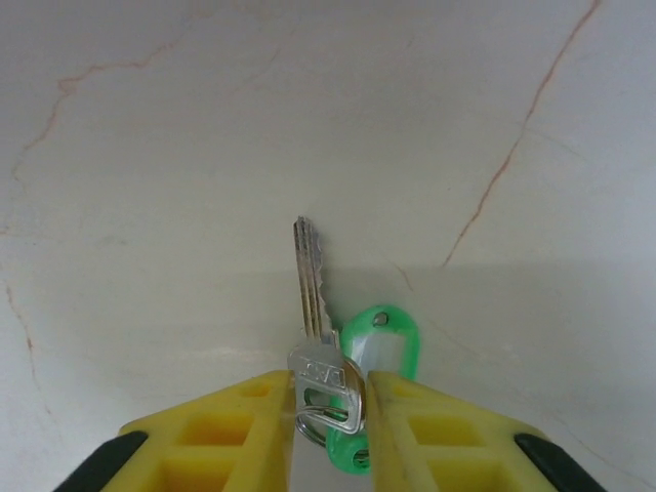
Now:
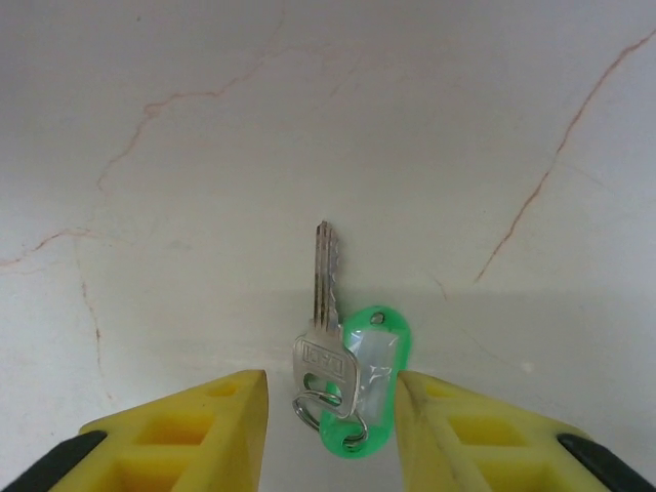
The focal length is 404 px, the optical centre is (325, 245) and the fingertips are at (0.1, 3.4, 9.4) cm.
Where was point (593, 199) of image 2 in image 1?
[564, 168]
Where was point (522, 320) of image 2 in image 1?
[494, 304]
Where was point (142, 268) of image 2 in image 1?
[73, 268]
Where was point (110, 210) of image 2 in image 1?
[30, 203]
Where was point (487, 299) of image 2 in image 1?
[457, 284]
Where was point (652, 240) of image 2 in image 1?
[628, 211]
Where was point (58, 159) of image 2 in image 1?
out of view
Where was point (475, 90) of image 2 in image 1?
[433, 50]
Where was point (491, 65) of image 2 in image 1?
[450, 19]
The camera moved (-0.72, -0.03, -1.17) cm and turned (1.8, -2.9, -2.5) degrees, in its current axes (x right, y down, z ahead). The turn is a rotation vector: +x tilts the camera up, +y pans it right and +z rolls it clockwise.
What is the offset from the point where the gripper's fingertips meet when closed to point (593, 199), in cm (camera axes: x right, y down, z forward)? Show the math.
In image 1: (564, 168)
Lens distortion: small
With the camera's turn undone = (564, 168) rotated by (-1.8, 2.9, 2.5) degrees = (594, 190)
Shift in y = 190 - 199 = -9 px, too small to triangulate
Depth ≈ 9.9 cm
Right of the camera = (x - centre x) · depth / focal length = (593 - 325) · 9.9 / 404 = 6.6 cm
Down from the camera = (y - centre y) · depth / focal length = (199 - 245) · 9.9 / 404 = -1.1 cm
Offset = (right, down, depth) - fingertips = (6.6, -1.1, 9.9) - (0.1, 3.4, 9.4) = (6.5, -4.5, 0.5) cm
If I closed now, would that point be between the fingertips? no
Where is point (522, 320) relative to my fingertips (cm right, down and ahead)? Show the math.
In image 1: (494, 304)
Lens distortion: small
With the camera's turn undone = (494, 304) rotated by (-1.8, 2.9, 2.5) degrees = (516, 327)
Shift in y = 327 - 320 = 7 px, too small to triangulate
Depth ≈ 10.8 cm
Right of the camera = (x - centre x) · depth / focal length = (522 - 325) · 10.8 / 404 = 5.3 cm
Down from the camera = (y - centre y) · depth / focal length = (320 - 245) · 10.8 / 404 = 2.0 cm
Offset = (right, down, depth) - fingertips = (5.3, 2.0, 10.8) - (0.1, 3.4, 9.4) = (5.2, -1.4, 1.4) cm
If I closed now, would that point be between the fingertips? no
